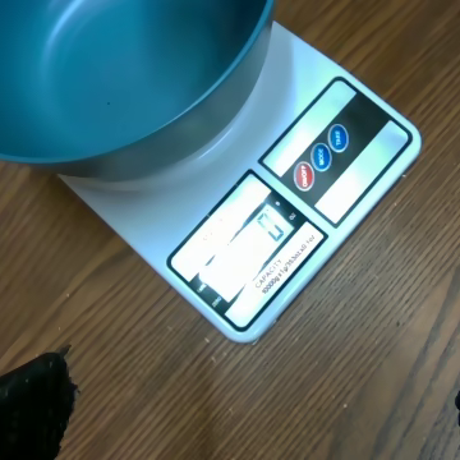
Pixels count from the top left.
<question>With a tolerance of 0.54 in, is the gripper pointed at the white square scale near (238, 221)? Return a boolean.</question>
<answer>False</answer>
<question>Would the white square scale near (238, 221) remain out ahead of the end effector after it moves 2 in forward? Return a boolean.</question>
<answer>True</answer>
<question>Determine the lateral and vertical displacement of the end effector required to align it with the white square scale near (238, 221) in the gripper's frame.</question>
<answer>Left: 0.7 in, down: 0.8 in</answer>
